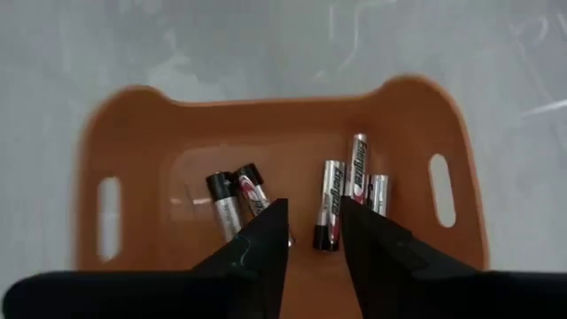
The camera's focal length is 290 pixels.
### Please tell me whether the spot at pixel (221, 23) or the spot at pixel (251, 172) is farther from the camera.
The spot at pixel (221, 23)

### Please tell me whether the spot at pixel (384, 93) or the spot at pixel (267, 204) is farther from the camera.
The spot at pixel (267, 204)

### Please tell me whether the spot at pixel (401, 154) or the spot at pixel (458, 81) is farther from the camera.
The spot at pixel (458, 81)

